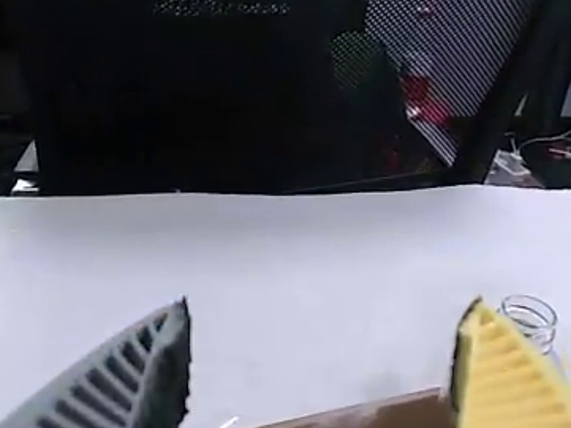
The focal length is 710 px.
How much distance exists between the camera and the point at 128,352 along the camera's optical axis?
0.106 metres

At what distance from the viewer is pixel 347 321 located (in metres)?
0.411

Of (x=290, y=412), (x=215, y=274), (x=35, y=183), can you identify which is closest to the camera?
(x=290, y=412)

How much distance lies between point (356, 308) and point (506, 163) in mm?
1819

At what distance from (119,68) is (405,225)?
0.272m

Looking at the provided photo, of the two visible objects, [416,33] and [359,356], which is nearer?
[359,356]

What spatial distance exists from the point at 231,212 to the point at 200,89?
15.3 centimetres

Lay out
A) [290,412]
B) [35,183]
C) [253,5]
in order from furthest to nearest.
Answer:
[35,183] → [253,5] → [290,412]

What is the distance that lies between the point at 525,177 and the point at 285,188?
1.525m

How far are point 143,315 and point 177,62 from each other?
260 millimetres

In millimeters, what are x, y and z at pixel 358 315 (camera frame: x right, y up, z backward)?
(42, -58, -418)

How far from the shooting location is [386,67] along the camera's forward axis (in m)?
0.607

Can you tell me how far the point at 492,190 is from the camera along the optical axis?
1.832 ft

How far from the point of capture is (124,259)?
17.47 inches

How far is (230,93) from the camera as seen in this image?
2.007ft

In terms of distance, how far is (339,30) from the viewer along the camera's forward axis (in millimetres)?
569

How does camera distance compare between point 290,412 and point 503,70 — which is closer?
point 290,412

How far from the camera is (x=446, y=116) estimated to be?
2.199 feet

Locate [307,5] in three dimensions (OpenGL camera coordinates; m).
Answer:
(0.017, 0.161, -0.545)

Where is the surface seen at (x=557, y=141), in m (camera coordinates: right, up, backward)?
(0.815, 0.221, -2.190)

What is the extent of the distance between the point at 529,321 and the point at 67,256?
0.916ft

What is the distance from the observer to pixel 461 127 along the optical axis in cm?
68.6

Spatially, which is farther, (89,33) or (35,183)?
(35,183)
